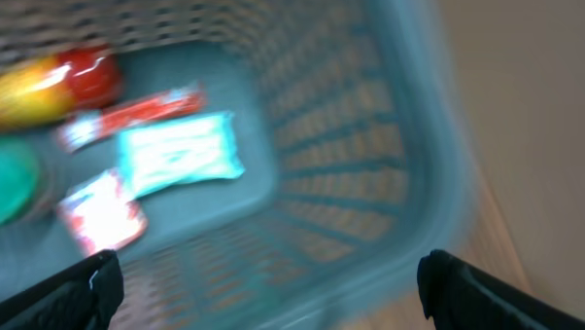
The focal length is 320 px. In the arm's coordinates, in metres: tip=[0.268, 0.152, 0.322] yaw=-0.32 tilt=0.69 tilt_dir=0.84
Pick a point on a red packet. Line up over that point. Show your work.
Red packet: pixel (100, 212)
Spot straight below the gripper: (193, 222)
Error right in the picture ≈ -0.098 m
Error up in the picture ≈ 0.011 m
Picture right, in the arm's axes = (cos(yaw), sin(yaw)) = (cos(-0.32), sin(-0.32)) = (0.949, -0.315)
Picture up, in the arm's axes = (-sin(yaw), cos(yaw)) = (0.315, 0.949)
Move = error right * picture right + error up * picture up = -0.098 * (0.949, -0.315) + 0.011 * (0.315, 0.949) = (-0.090, 0.041) m
New position = tip + move = (0.268, 0.152) + (-0.090, 0.041) = (0.178, 0.193) m
Distance to move = sqrt((-0.090)^2 + 0.041^2) = 0.099 m
Lined up before moving (within 0.02 m)? 0.099 >= 0.02, so no
